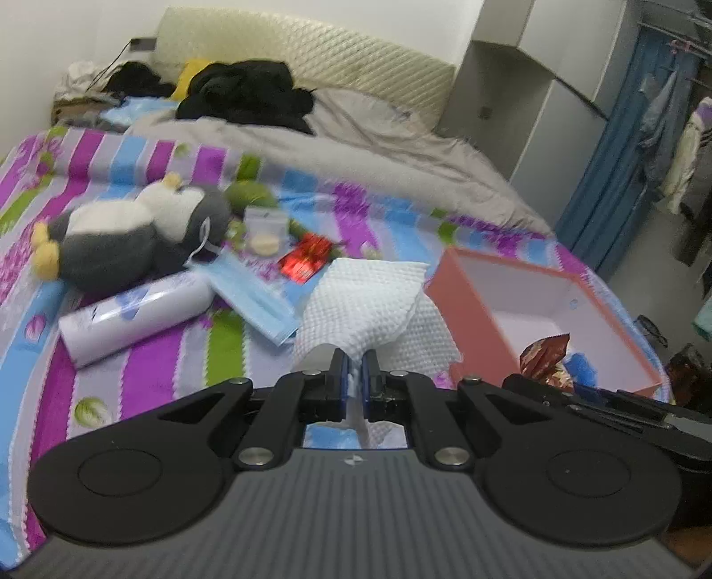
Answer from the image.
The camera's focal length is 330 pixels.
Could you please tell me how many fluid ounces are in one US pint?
There are 16 US fluid ounces in one US pint.
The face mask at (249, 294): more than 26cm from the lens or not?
yes
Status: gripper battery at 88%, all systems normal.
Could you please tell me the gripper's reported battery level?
88%
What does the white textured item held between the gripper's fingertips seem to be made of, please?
It seems to be made of soft, waffle-textured fabric.
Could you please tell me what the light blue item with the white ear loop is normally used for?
It is a face mask, normally worn over the nose and mouth to help block germs and dust.
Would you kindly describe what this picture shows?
A black gripper holds a white cloth above a colourful striped bed scattered with a plush toy, a face mask, a white cylinder, small packets and a pink open box, with rumpled bedding, cabinets and hanging clothes behind.
